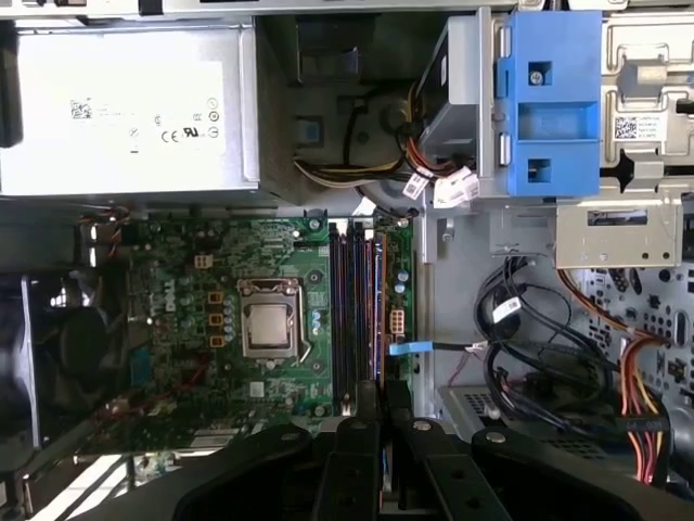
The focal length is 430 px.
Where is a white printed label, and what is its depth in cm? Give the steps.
Pixel: (512, 304)
Endpoints: (492, 317), (519, 301)
Size in the image = √((519 - 492)² + (317 - 301)²) = 31 px
Actual size ≈ 2.4 cm
Distance = focal length · actual size / size in the image = 430 · 2.4 / 31 = 33.3 cm
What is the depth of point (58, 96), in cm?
20.5
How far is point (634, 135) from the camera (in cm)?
20.1
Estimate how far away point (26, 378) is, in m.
0.222
